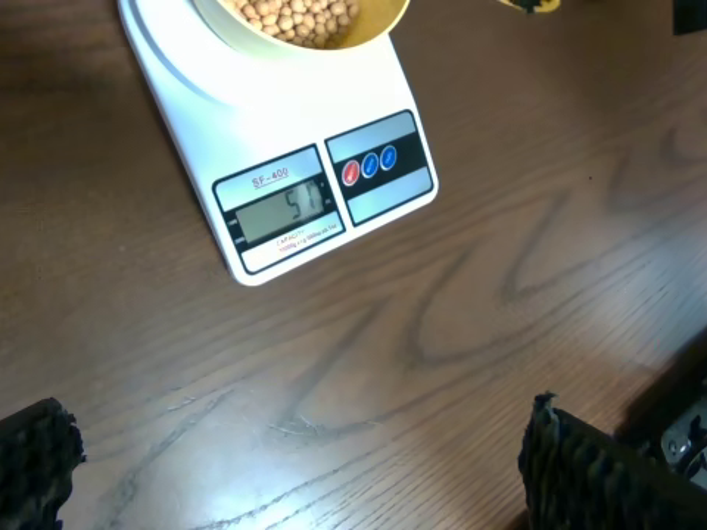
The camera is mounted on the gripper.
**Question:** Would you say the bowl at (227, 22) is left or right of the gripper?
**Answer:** left

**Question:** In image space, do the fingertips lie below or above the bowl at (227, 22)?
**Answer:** below

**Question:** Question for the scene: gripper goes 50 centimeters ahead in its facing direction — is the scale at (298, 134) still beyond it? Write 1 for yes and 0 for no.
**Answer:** 0

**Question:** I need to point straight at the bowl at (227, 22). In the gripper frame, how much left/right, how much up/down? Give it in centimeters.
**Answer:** 3.4 centimeters left, 7.6 centimeters up

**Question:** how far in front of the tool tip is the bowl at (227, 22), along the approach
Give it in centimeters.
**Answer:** about 16.7 centimeters

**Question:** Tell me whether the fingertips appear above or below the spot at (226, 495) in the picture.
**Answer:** above

